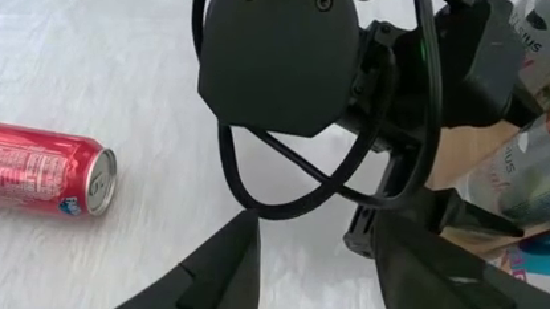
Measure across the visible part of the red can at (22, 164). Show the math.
Physical size: about 5.9 cm
Edge pixels: (16, 206), (29, 129)
Size in the image = sqrt((29 - 16)^2 + (206 - 129)^2) = 78 px
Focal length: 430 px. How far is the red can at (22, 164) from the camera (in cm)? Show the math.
Depth = focal length * physical size / size in the image = 430 * 5.9 / 78 = 32.5 cm
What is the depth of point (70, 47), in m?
0.43
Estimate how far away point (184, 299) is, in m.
0.06
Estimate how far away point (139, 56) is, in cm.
43.1
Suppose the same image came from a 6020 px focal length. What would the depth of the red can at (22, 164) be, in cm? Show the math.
Depth = focal length * physical size / size in the image = 6020 * 5.9 / 78 = 455.4 cm
